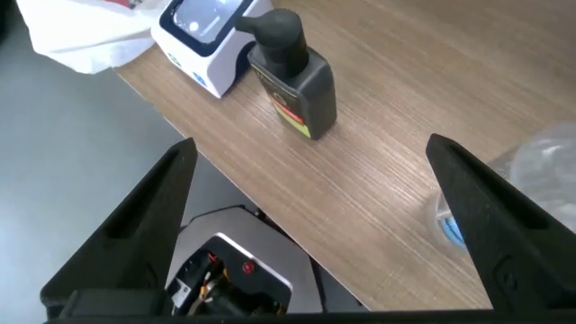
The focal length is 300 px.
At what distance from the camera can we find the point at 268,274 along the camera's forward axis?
0.87m

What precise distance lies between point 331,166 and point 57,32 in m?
0.37

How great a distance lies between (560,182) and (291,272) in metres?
0.84

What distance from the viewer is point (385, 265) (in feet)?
0.86

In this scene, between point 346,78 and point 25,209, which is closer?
point 346,78

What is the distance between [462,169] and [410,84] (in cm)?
24.3

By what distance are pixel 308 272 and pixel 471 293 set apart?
689 mm

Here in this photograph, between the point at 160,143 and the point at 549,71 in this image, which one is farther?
the point at 160,143

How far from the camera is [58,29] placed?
0.36 m

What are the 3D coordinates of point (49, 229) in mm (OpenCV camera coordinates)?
(-958, 281, 1175)

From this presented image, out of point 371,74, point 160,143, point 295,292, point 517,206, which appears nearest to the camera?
point 517,206

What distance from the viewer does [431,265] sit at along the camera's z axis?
0.836ft

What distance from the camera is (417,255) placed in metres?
0.26

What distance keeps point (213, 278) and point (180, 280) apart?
10.6 centimetres

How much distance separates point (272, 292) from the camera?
0.86m

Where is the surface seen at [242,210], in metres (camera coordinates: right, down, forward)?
(-0.144, 0.161, 0.956)

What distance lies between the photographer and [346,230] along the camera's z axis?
27.6 cm

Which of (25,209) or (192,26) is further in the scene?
(25,209)

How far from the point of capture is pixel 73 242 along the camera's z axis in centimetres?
114.3

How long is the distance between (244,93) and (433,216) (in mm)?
230

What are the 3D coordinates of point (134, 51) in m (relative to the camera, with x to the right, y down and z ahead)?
(-0.191, -0.136, 0.367)

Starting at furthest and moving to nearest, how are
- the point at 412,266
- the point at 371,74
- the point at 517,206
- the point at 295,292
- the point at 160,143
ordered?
the point at 160,143 > the point at 295,292 > the point at 371,74 > the point at 412,266 > the point at 517,206

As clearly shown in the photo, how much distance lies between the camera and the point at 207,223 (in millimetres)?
953
